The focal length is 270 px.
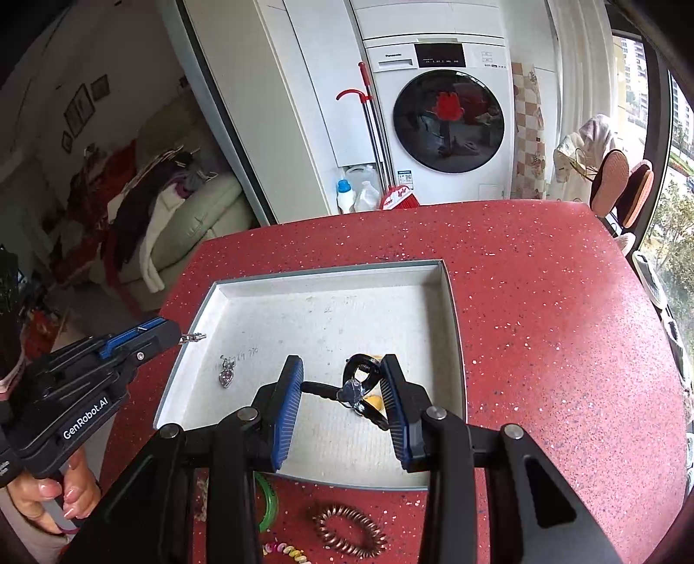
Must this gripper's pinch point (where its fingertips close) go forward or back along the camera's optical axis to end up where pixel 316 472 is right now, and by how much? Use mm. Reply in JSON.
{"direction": "forward", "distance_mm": 56}

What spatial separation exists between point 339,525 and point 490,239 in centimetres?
35.7

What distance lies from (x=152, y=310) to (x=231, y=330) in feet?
3.939

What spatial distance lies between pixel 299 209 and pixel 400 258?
875 millimetres

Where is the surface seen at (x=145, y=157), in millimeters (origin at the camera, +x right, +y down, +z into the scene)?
(-1231, -880, 1180)

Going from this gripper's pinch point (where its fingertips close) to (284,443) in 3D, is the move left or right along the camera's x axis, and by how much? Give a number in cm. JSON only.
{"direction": "left", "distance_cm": 1.8}

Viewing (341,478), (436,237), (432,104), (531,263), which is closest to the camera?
(341,478)

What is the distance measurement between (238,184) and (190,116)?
1.978ft

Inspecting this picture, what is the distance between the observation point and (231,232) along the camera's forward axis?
1.023m

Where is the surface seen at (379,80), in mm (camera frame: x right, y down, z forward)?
(159, -870, 805)

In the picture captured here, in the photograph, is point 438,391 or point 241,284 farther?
point 241,284

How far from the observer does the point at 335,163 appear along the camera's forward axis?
118.2 centimetres

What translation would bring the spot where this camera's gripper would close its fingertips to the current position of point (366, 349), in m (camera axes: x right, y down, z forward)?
(0.024, 0.014, 0.122)

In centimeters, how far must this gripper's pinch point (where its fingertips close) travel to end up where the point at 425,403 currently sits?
5.6

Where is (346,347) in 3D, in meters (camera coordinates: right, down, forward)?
(0.006, 0.050, 0.258)

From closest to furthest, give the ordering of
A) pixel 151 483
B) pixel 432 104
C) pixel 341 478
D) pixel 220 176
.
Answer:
pixel 151 483, pixel 341 478, pixel 432 104, pixel 220 176

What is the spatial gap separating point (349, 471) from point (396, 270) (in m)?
0.199

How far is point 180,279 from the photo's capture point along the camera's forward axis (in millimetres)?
443

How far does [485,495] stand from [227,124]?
1191mm

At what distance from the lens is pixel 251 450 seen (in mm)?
62

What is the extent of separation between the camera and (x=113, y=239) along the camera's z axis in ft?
2.714

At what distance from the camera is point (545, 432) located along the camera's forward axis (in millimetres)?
152

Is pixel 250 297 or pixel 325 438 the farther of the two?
pixel 250 297

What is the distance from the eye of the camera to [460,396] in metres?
0.174

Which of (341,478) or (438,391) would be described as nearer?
(341,478)

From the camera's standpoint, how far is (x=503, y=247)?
0.953 ft

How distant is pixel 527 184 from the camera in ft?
3.292
